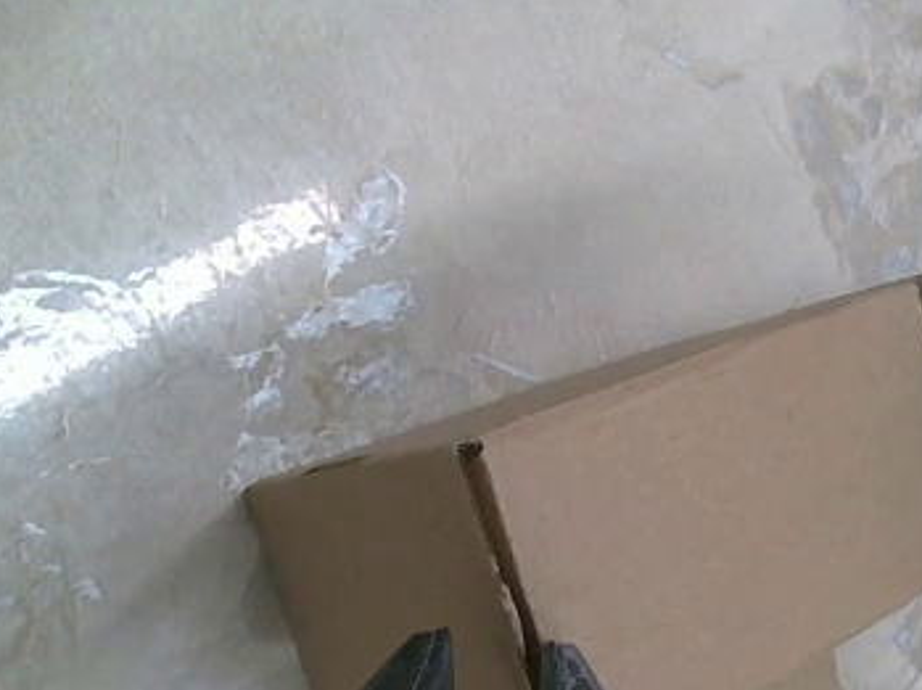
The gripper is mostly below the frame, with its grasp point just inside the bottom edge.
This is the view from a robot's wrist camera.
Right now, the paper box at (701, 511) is 4.2 centimetres from the gripper tips.
